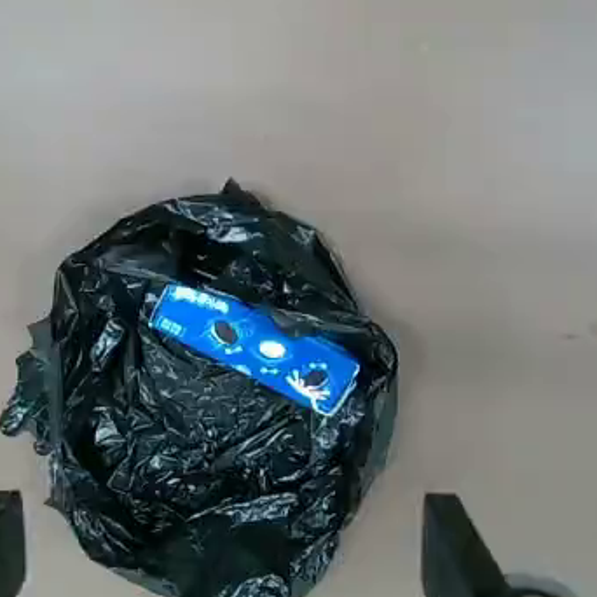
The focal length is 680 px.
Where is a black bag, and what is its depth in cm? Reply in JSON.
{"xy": [203, 484], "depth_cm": 65.1}
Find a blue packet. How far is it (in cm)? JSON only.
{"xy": [308, 369], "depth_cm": 57.0}
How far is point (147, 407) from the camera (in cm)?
63.8
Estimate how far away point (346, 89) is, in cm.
58.2
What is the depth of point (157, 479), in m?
0.65
